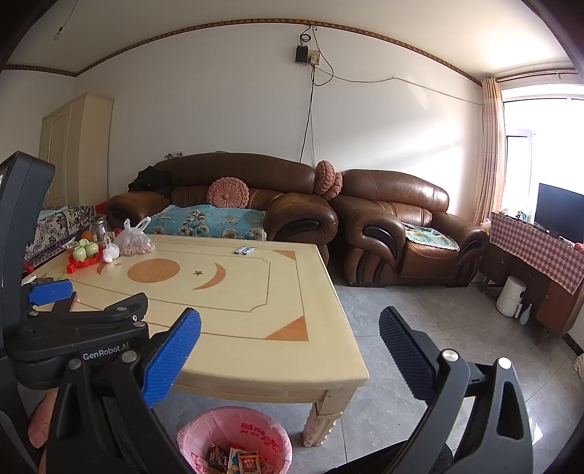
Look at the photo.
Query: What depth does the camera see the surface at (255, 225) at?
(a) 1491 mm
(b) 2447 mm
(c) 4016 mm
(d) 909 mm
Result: a
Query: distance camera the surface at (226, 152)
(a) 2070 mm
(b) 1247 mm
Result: a
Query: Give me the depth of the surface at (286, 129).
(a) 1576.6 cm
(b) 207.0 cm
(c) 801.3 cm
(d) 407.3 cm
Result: b
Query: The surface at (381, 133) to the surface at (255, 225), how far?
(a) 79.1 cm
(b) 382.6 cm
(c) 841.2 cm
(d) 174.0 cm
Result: d
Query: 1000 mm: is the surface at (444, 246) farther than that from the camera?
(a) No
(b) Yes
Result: b
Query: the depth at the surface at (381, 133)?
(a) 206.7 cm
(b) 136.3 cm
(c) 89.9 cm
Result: a
